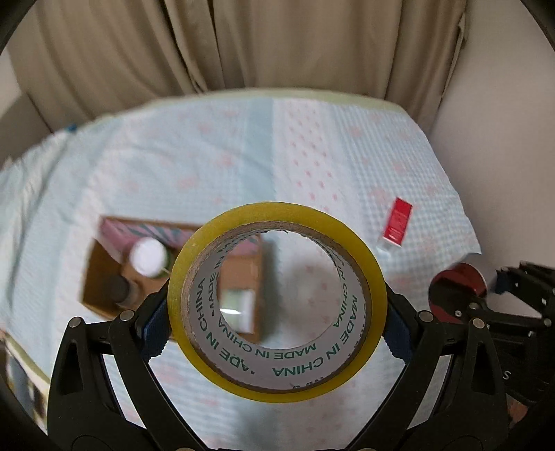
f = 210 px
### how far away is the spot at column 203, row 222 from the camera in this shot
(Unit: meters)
I'd say 0.376 meters.

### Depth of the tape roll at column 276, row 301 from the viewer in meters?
Roughly 0.303 meters.

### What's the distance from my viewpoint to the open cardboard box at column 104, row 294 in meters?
I'd say 0.260 meters.

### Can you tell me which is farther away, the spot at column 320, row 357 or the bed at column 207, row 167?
The bed at column 207, row 167 is farther.

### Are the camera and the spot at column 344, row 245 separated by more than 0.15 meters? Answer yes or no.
no

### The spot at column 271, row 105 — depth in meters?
Approximately 0.580 meters.

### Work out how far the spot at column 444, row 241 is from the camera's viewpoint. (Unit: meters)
Somewhere near 0.348 meters.

